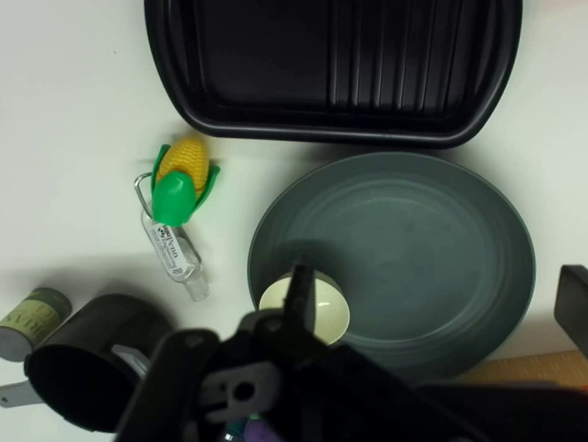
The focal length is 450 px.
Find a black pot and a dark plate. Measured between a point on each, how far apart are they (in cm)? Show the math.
Black pot: pixel (107, 329), depth ~ 40.0 cm
Dark plate: pixel (418, 246), depth ~ 41.7 cm
Gap in the image plane ~ 28.9 cm
Depth gap = 41.7 - 40.0 = 1.7 cm
Straight-line distance = sqrt(gap in the image plane**2 + depth gap**2) = sqrt(28.9**2 + 1.7**2) = 28.9 cm
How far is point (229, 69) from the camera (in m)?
0.352
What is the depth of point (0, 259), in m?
0.452
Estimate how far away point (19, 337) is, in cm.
41.4
